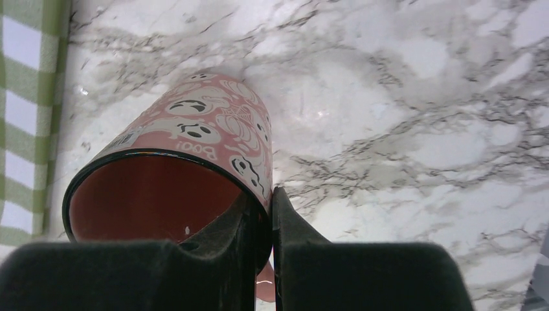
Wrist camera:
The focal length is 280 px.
range to the spot at pixel (x=248, y=81) ... 21.8 cm
the spot at pixel (x=229, y=170) to the spot at pixel (x=134, y=137) straight line ... 4.2 cm
distance camera to the spot at pixel (x=379, y=168) ... 27.1 cm
depth to the spot at pixel (x=134, y=137) ... 11.4 cm
